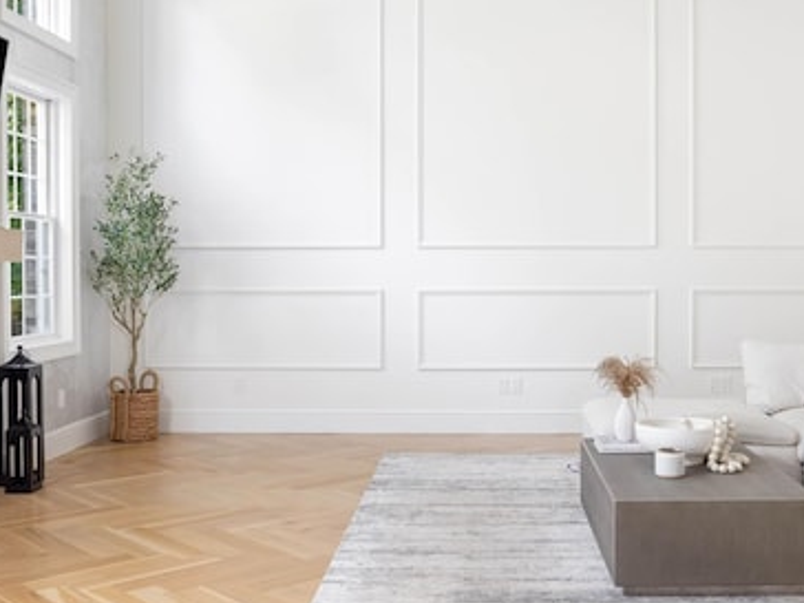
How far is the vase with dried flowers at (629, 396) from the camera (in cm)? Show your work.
Opposite edges: (625, 357), (625, 442)
Real size ≈ 36.3 cm
Size in the image = 442 - 357 = 85 px
Focal length ≈ 1100 px
Distance = focal length * real size / size in the image = 1100 * 36.3 / 85 = 469.8 cm
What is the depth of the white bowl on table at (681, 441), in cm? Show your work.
Opposite edges: (635, 438), (715, 438)
Real size ≈ 31.8 cm
Size in the image = 715 - 635 = 80 px
Distance = focal length * real size / size in the image = 1100 * 31.8 / 80 = 437.2 cm
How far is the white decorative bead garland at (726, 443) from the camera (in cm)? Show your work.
Opposite edges: (727, 415), (727, 474)
Real size ≈ 22.5 cm
Size in the image = 474 - 415 = 59 px
Distance = focal length * real size / size in the image = 1100 * 22.5 / 59 = 419.5 cm
